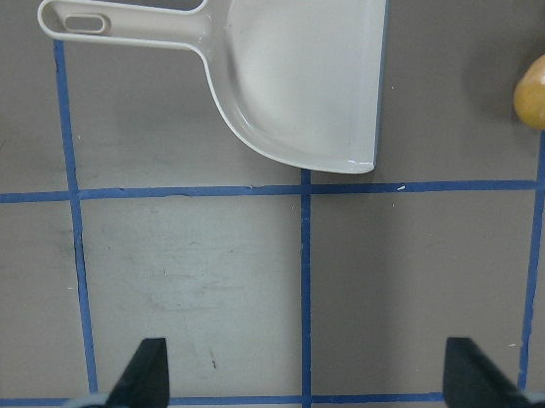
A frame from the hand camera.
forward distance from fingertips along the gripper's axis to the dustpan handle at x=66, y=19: 24 cm
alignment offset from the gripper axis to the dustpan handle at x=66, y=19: 18 cm left and 16 cm up
